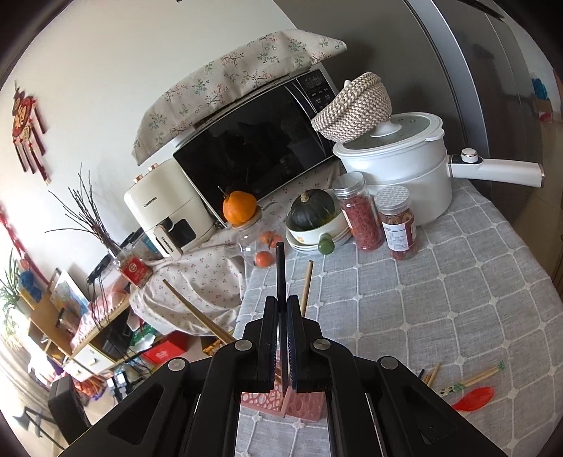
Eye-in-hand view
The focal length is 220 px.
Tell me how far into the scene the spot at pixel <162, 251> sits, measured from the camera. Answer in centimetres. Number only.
63.8
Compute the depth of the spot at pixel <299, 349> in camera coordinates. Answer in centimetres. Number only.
7.5
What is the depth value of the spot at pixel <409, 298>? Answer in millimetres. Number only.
282
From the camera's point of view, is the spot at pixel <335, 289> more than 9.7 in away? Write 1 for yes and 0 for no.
1
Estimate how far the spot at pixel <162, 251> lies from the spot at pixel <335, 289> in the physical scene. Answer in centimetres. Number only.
56.1
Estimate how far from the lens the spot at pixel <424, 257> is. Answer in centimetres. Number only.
31.3
